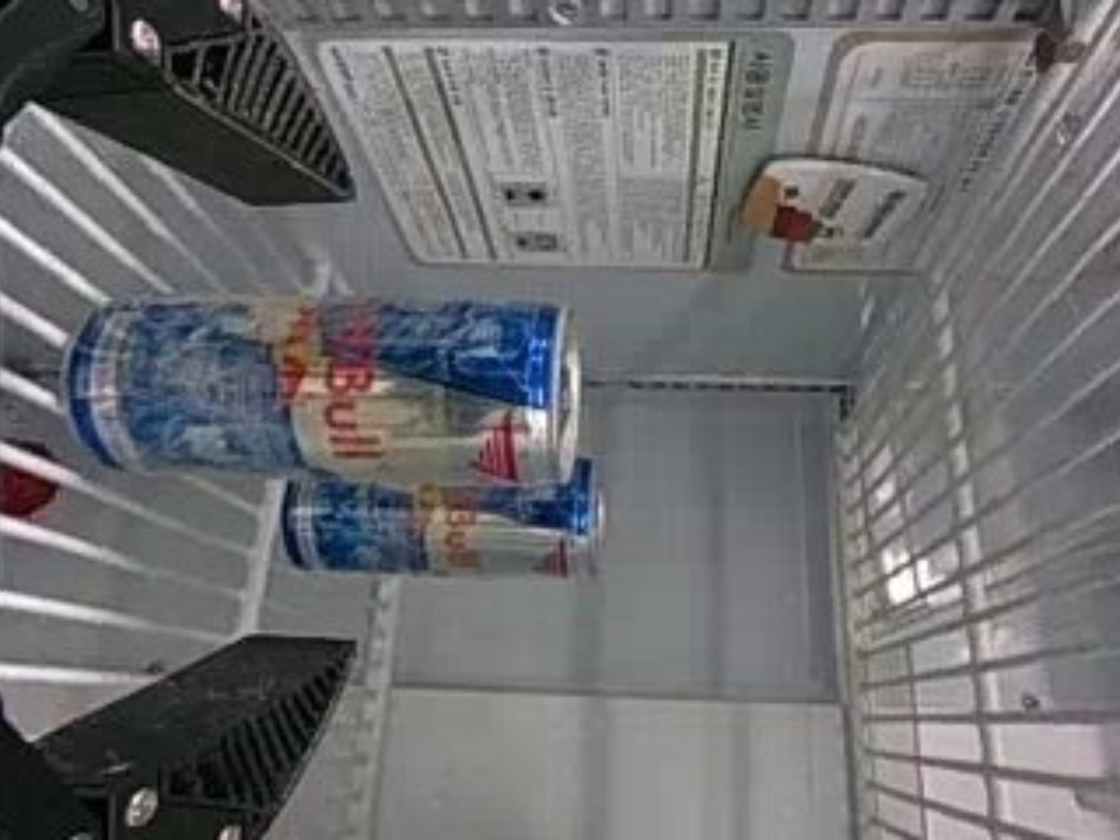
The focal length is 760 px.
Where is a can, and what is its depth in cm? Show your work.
Pixel: (393, 393)
Edges: (319, 478), (324, 303)
Size in pixels = √((324 − 319)² + (478 − 303)²) = 175 px
Physical size ≈ 4.7 cm
Distance = focal length × physical size / size in pixels = 760 × 4.7 / 175 = 20.4 cm
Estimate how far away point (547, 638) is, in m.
0.470
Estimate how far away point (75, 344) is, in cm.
19.9
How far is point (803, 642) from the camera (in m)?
0.465
